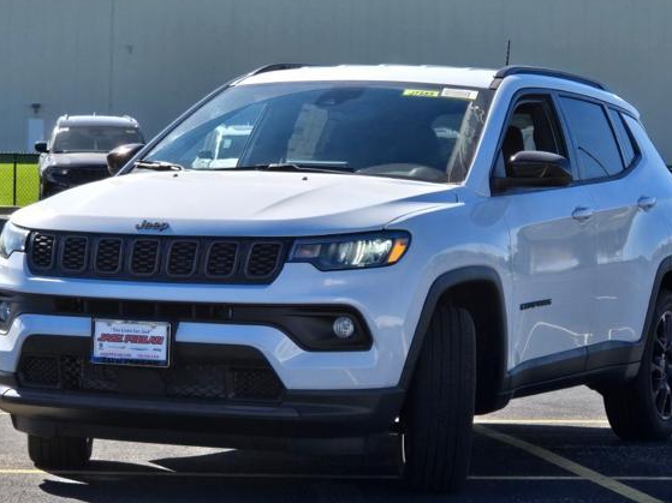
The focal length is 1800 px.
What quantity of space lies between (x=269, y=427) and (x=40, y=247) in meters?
1.14

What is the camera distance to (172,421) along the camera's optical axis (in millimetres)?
6441

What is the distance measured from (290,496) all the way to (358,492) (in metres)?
0.30

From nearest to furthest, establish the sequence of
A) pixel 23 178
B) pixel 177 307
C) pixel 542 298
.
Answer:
pixel 177 307, pixel 542 298, pixel 23 178

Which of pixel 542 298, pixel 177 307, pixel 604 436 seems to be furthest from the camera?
pixel 604 436

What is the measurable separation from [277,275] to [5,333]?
1155 millimetres

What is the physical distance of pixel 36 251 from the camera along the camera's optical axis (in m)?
6.76

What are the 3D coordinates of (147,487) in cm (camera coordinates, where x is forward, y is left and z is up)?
(711, 74, -93)

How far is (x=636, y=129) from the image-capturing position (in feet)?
31.2

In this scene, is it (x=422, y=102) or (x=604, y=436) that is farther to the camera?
(x=604, y=436)

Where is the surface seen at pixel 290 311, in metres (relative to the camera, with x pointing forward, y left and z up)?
(6.33, 0.16, -0.21)

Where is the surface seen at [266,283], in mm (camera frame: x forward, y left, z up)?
(6353, 246, -114)

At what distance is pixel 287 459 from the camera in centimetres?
800

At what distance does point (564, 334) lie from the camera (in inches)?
315

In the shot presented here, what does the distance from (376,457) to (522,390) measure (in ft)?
2.62

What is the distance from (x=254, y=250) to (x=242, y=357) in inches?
15.2

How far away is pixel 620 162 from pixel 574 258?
3.85 ft

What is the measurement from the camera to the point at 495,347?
290 inches

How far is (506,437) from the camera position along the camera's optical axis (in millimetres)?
8969

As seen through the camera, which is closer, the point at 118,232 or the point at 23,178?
the point at 118,232

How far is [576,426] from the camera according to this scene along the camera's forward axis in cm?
957

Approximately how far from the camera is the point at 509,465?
8.02 metres

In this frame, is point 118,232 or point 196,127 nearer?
point 118,232
